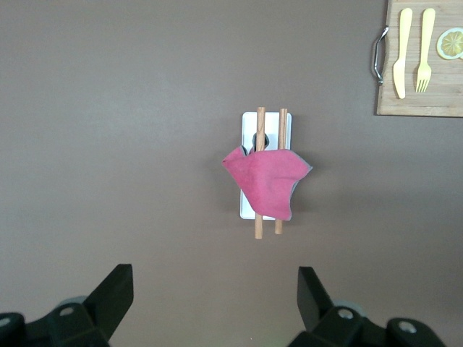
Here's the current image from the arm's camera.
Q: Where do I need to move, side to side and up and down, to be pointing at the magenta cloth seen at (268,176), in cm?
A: Right: 7.2 cm; up: 3.1 cm
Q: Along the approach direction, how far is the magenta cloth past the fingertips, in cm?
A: 35.4 cm
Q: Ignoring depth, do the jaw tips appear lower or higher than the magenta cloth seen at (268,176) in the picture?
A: Lower
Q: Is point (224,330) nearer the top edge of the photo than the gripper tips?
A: No
